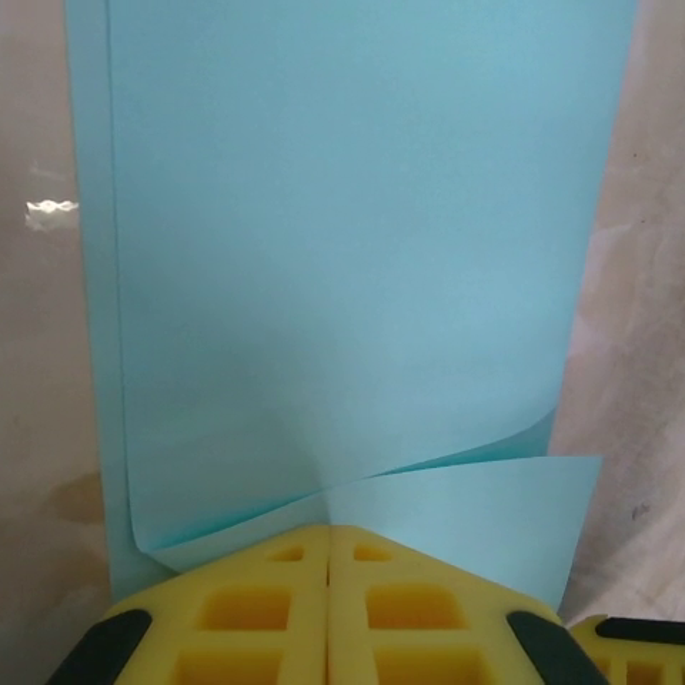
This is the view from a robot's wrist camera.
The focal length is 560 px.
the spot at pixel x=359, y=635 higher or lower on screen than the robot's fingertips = lower
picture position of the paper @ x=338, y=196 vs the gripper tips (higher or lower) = higher
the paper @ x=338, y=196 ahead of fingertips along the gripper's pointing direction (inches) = 0.4
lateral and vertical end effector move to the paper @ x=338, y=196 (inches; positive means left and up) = 0.0, 2.2
